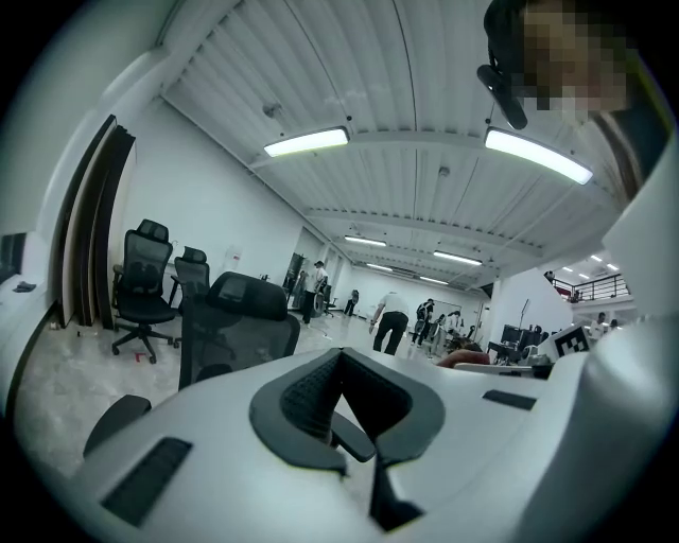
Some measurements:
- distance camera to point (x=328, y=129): 130.6 centimeters
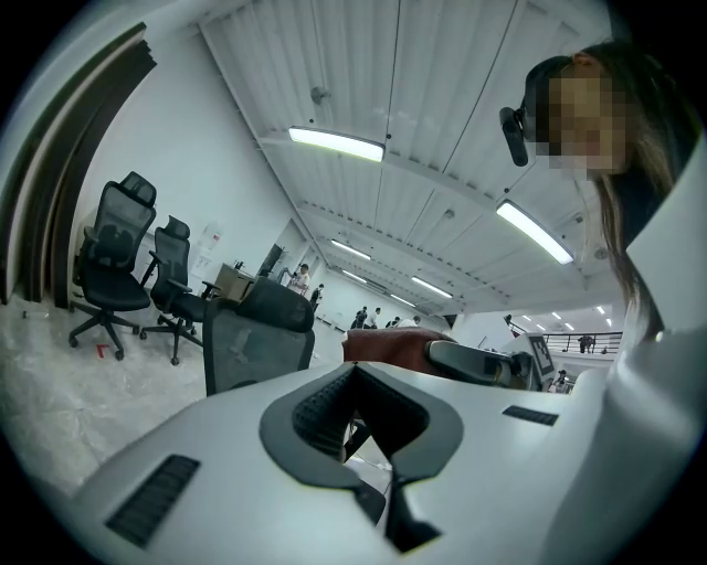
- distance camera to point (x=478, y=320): 445.0 centimeters
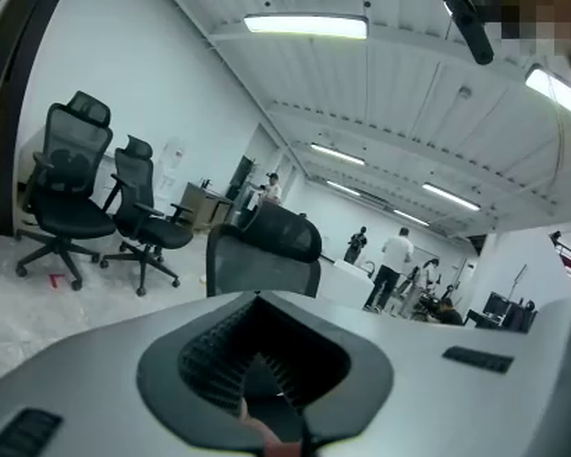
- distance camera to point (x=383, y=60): 177.2 centimeters
